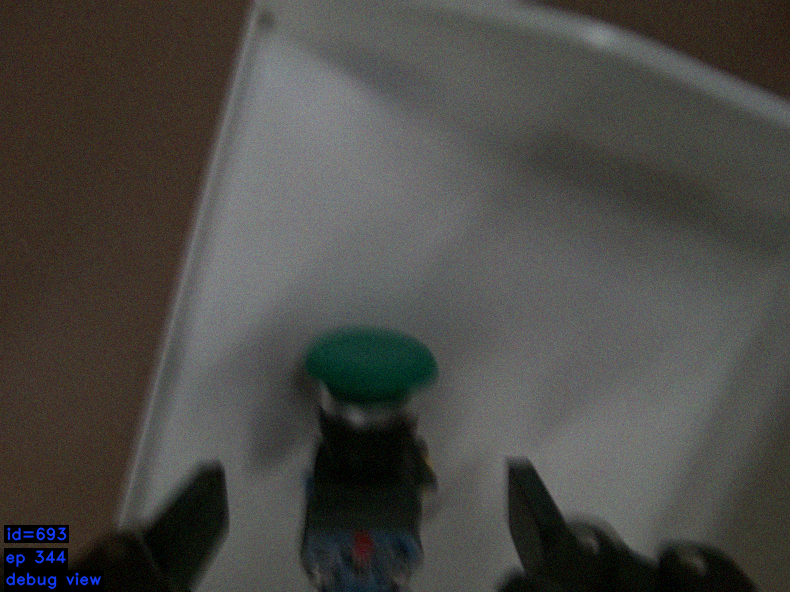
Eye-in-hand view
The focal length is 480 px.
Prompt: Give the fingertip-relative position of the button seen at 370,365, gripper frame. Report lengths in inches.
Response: Right 0.1 inches, up 1.7 inches, back 0.8 inches.

